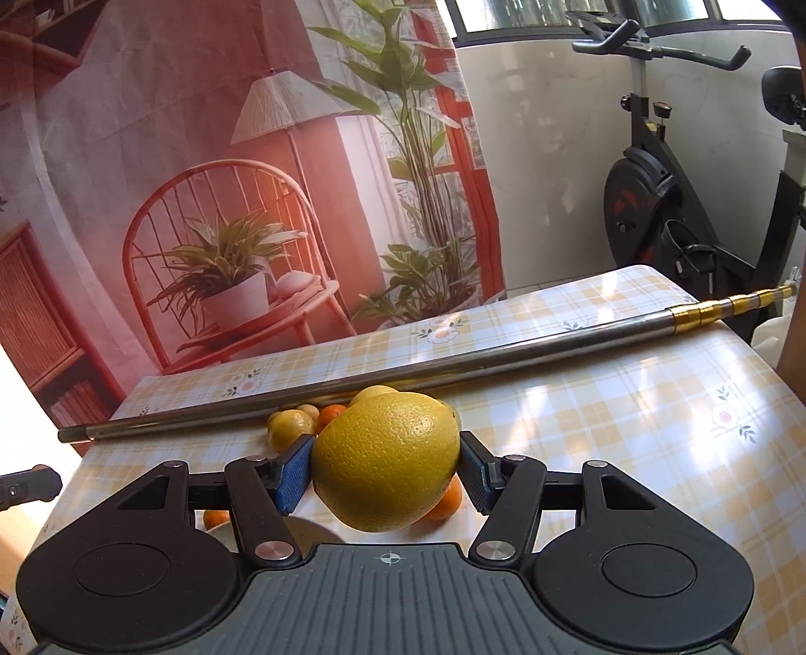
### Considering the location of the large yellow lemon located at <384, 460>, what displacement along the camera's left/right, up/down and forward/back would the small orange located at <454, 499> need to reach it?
left 1.9 inches; up 2.7 inches; back 5.2 inches

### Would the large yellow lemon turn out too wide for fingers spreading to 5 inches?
no

